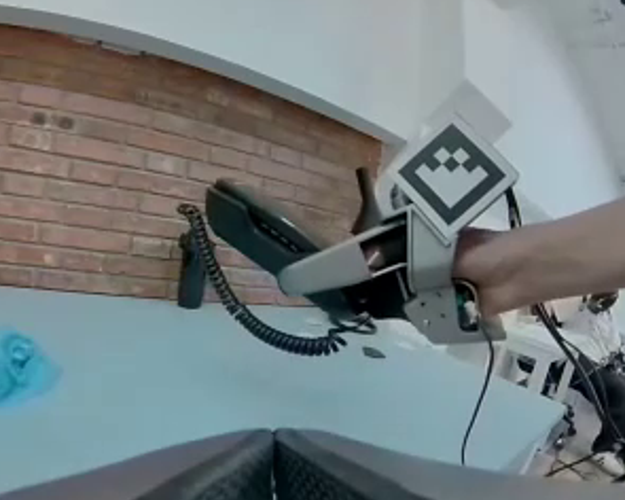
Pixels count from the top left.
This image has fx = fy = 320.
pixel of the handset	(x=261, y=231)
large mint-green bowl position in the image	Not in view.
